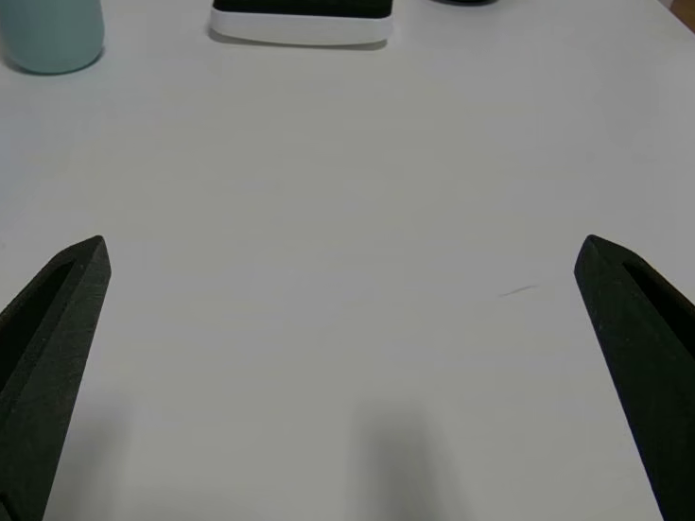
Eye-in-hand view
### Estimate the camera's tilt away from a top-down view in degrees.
49°

